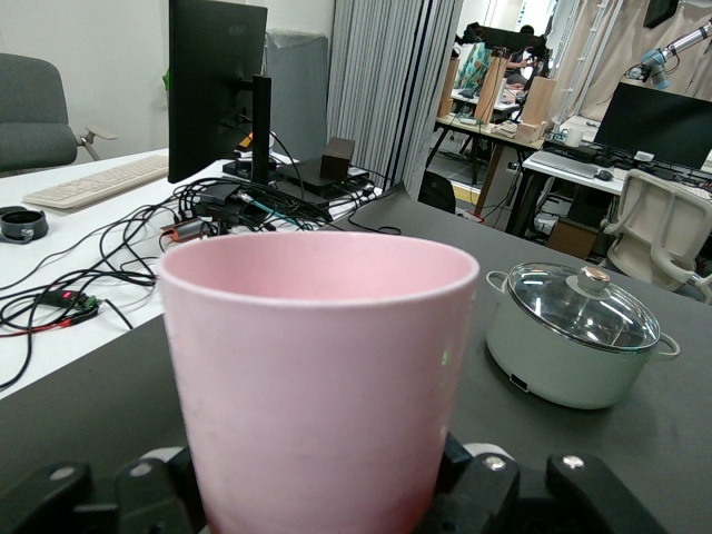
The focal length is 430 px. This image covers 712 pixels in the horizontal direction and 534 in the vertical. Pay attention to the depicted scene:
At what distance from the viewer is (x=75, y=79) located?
2.004m

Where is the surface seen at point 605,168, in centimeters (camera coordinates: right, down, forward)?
(125.4, -52.5, 218.0)

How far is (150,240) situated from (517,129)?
2151mm

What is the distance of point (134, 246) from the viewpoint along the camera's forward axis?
87.2cm

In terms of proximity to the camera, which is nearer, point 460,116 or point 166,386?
point 166,386

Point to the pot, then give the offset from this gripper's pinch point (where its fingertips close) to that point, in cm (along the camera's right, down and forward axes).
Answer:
(575, 334), offset (31.6, 2.7, 44.2)

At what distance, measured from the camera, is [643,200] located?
1.700 meters

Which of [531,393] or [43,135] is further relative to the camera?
[43,135]

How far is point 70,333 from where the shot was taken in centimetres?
64.5

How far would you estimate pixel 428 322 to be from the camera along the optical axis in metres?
0.082

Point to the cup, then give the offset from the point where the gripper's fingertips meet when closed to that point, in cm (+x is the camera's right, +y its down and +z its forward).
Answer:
(317,373), offset (0.3, -4.4, -8.7)

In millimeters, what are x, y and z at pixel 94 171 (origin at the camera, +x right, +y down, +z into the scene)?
(-714, -268, 1148)

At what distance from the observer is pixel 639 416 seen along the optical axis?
2.238 ft

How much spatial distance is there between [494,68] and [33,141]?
2.331 meters

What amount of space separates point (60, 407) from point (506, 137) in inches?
96.86

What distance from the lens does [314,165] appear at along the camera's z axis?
4.363ft

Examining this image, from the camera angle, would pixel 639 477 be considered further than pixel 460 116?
No

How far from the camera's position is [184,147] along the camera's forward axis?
2.688 ft

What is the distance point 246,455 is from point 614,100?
2.624 meters
